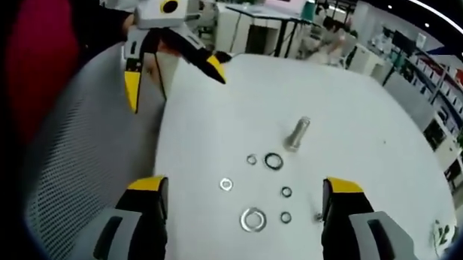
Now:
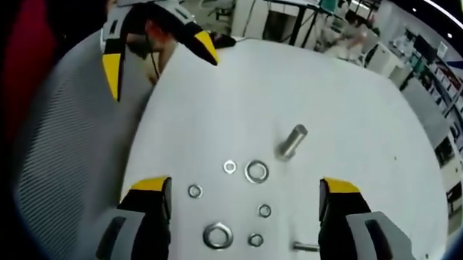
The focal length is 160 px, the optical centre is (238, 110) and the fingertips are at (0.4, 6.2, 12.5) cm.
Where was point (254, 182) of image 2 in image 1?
[273, 170]
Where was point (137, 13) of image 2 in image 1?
[152, 35]
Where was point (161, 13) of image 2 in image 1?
[176, 38]
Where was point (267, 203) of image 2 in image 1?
[287, 185]
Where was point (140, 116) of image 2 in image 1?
[157, 126]
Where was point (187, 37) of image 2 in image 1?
[200, 60]
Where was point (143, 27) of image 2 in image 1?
[156, 48]
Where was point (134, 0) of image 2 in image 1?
[152, 25]
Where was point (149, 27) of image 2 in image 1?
[161, 47]
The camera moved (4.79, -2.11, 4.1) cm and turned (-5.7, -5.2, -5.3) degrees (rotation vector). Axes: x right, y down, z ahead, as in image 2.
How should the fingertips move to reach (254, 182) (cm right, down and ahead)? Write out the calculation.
In image 1: (273, 170)
Lens distortion: small
Without the rotation = (273, 170) rotated by (5.7, 5.2, 5.3) degrees = (282, 157)
Shift in x = 282 - 254 = 28 px
Pixels from centre = 282 - 238 = 44 px
Depth = (focal length * move right - pixels from centre * move ahead) / shift = (160 * 4.79 - 44 * 4.1) / 28 = (766.4 - 180.4) / 28 = 586 / 28 = 20.9 cm
Right of the camera: about 2.2 cm
Down from the camera: about 10.2 cm
From the fingertips = (right, down, depth) - fingertips = (2.2, 10.2, 20.9) - (0.4, 6.2, 12.5) = (1.8, 4.0, 8.4) cm
Is that point where the fingertips would close? no
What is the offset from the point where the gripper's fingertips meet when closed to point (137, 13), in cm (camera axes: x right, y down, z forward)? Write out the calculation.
In image 1: (152, 35)
Lens distortion: too large to triangulate
Estimated depth: about 15.6 cm
Right of the camera: about -13.9 cm
Down from the camera: about -13.5 cm
From the fingertips = (right, down, depth) - fingertips = (-13.9, -13.5, 15.6) - (0.4, 6.2, 12.5) = (-14.3, -19.7, 3.1) cm
Is that point where the fingertips would close? no
